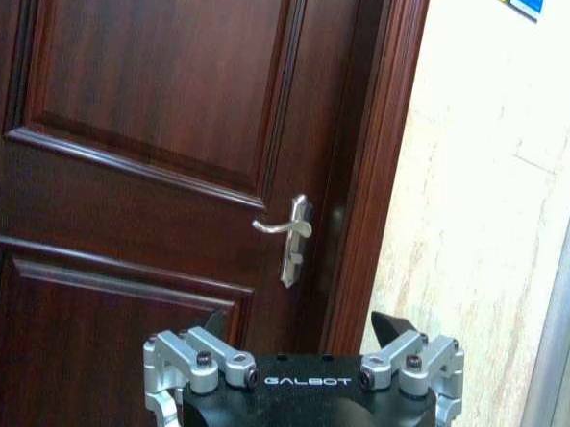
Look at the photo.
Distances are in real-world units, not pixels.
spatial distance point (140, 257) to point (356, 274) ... 42.2 centimeters
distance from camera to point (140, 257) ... 61.6 centimeters
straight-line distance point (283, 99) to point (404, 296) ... 40.3 centimeters
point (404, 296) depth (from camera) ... 66.5 centimeters
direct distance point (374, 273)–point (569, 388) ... 59.1 centimeters
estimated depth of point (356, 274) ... 60.1 centimeters
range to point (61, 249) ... 57.7 centimeters
